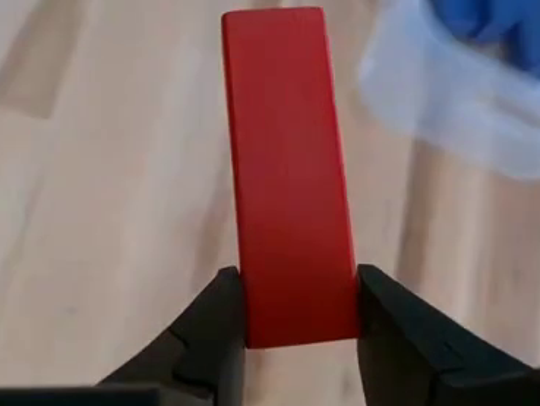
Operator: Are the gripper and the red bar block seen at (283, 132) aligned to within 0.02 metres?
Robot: No.
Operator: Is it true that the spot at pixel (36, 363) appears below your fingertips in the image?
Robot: Yes.
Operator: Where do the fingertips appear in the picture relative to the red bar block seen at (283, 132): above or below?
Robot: Below.
